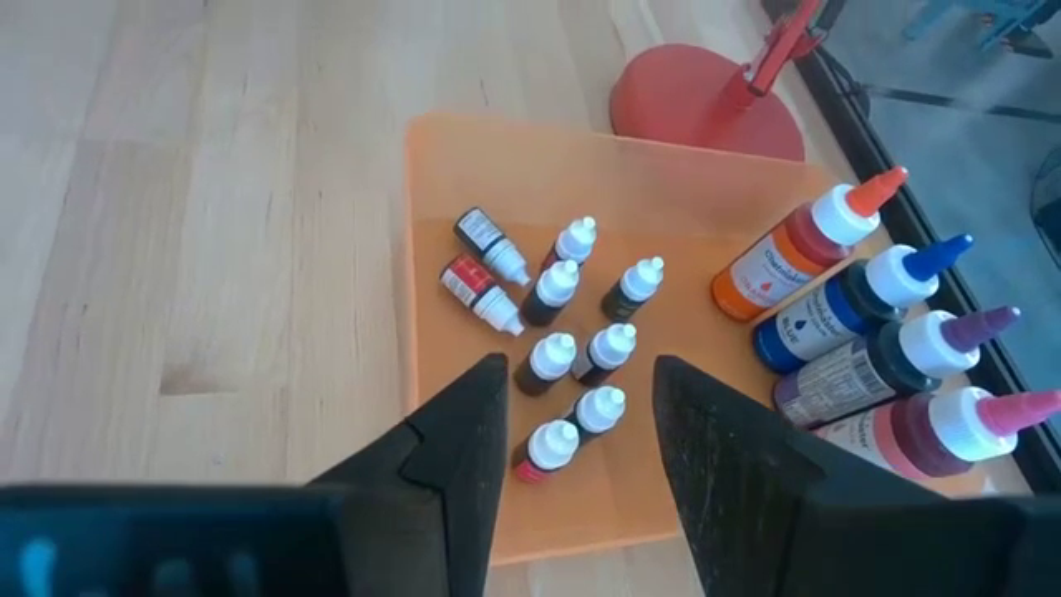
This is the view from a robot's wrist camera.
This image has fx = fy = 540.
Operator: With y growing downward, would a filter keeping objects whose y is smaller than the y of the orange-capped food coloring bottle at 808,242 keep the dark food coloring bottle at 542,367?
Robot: No.
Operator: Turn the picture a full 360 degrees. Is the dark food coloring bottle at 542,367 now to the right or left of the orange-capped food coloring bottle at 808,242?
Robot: Left.
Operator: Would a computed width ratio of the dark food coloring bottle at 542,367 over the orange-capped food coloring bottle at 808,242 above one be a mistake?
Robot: Yes.
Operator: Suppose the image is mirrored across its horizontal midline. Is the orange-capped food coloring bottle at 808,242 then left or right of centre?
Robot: Right.
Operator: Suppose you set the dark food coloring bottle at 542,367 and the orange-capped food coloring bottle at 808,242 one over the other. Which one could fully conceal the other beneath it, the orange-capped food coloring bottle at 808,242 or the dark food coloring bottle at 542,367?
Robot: The orange-capped food coloring bottle.
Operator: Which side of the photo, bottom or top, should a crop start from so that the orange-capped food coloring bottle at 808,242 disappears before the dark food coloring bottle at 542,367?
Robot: Top.
